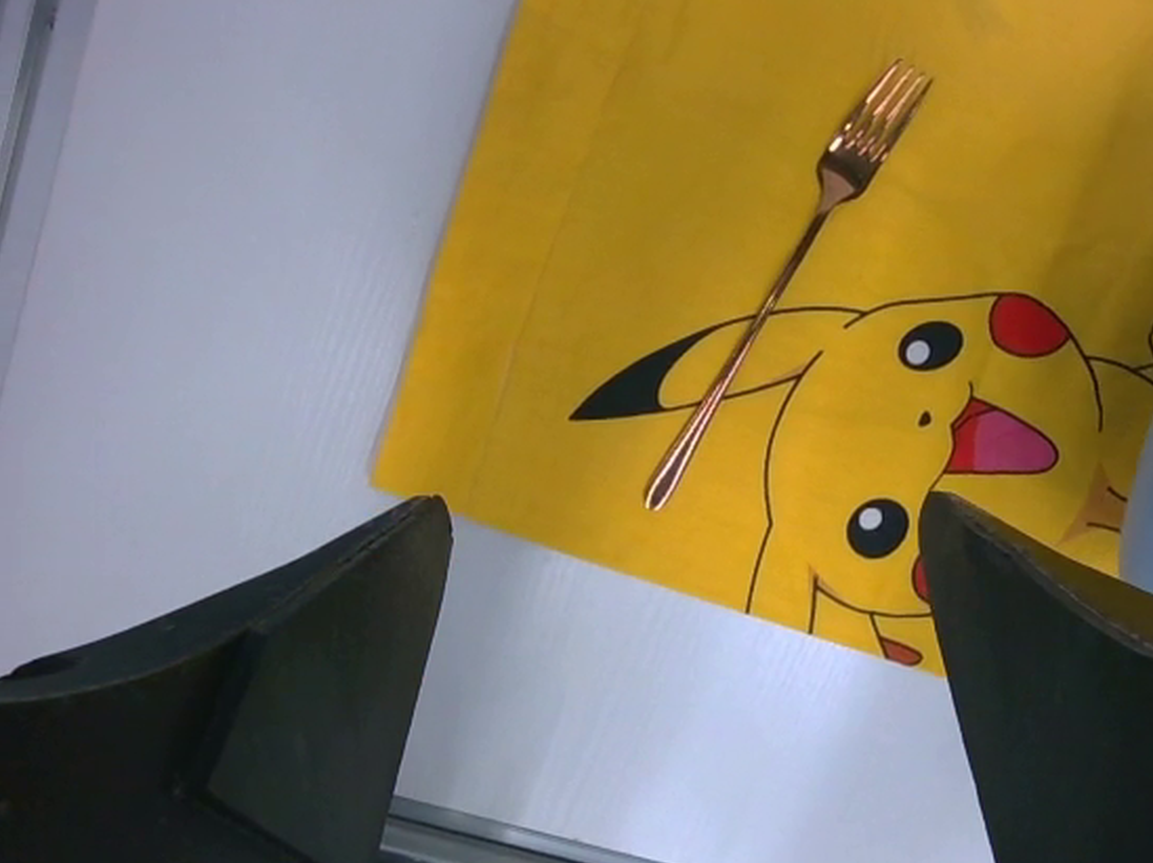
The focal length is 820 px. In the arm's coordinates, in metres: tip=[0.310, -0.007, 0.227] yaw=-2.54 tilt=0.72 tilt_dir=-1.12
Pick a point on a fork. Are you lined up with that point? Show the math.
Fork: at (860, 145)
Going straight down, the gripper lands at: (623, 375)
Gap right in the image ≈ 0.101 m
Gap up in the image ≈ 0.096 m
Image right, in the arm's axes = (cos(yaw), sin(yaw)) = (cos(-2.54), sin(-2.54)) = (-0.824, -0.566)
Image up, in the arm's axes = (-sin(yaw), cos(yaw)) = (0.566, -0.824)
Move = gap right × image right + gap up × image up = 0.101 × (-0.824, -0.566) + 0.096 × (0.566, -0.824) = (-0.029, -0.136) m
Goal = tip + move = (0.310, -0.007) + (-0.029, -0.136) = (0.281, -0.143) m
Length of the move = √((-0.029)² + (-0.136)²) = 0.139 m
Lined up (within 0.02 m)? 0.139 ≥ 0.02, so no
